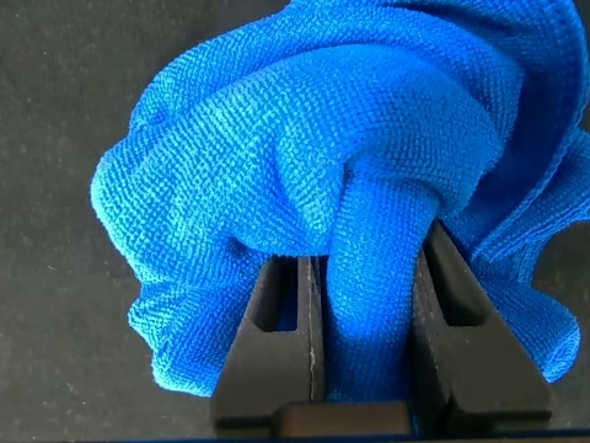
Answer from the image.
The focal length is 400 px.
Based on this photo, what's the distance between the spot at (156, 219) and the blue cloth near (339, 160) in cm?
Approx. 4.2cm.
How big is the depth gap between the spot at (543, 193) and the blue cloth near (339, 160) in cm?
Approx. 2.2cm.
What's the straight distance from the spot at (203, 225) over to the spot at (465, 83) in cm?
Approx. 6.5cm.
Estimate the camera's range to the spot at (53, 137). (in cm)
Approx. 11.2cm.
From the camera, how far is the spot at (465, 83) in cm?
Approx. 8.5cm.
Tell me how far into the scene the spot at (156, 219) sits, measured from the camera. (in cm)
Approx. 8.9cm.
How far apart are the spot at (438, 80) and the spot at (5, 21) in real space, point to point in cm?
Approx. 10.4cm.
Depth of the spot at (5, 21) from the viewer in cm?
Approx. 10.1cm.
